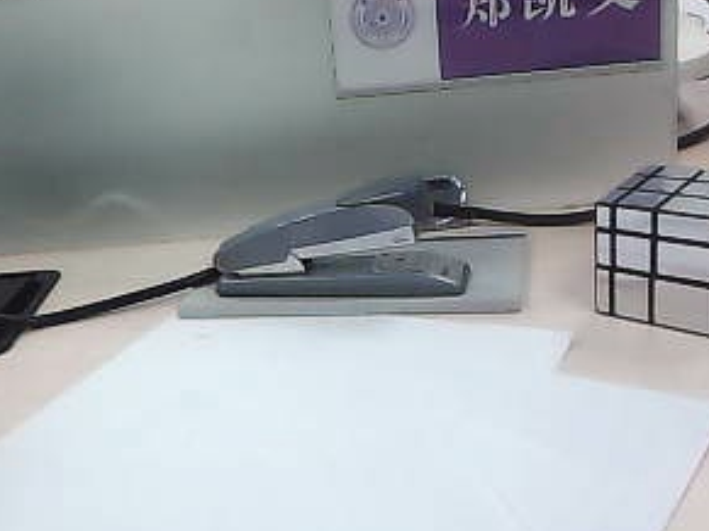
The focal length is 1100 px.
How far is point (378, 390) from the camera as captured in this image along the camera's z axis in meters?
0.500

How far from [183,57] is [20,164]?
0.133 meters

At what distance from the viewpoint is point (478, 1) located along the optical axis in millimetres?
630

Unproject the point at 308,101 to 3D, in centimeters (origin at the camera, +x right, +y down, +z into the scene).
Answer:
(-2.8, -9.9, 66.4)

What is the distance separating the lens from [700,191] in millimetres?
528

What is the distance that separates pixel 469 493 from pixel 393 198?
19.0 cm

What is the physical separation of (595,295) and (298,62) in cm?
22.5

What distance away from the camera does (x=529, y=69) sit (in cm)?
64.6

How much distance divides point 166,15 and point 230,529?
0.347 m

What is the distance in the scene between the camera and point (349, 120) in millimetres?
667

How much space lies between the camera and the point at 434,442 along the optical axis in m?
0.458

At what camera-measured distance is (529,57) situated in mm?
643

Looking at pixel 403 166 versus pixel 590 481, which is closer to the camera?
pixel 590 481

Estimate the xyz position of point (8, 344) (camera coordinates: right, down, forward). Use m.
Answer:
(-0.187, 0.043, 0.585)

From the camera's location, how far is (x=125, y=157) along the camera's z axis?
0.690m

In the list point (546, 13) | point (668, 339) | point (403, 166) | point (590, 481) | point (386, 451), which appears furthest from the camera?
point (403, 166)

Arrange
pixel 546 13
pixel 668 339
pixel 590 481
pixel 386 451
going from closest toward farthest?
1. pixel 590 481
2. pixel 386 451
3. pixel 668 339
4. pixel 546 13

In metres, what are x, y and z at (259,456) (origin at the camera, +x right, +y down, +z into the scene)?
(-0.040, 0.080, 0.460)

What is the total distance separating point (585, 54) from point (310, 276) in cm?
20.2

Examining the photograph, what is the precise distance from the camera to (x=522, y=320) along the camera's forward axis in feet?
1.806

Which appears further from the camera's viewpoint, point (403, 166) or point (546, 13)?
point (403, 166)

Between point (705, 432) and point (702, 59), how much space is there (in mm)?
396

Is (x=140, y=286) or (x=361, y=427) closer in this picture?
(x=361, y=427)
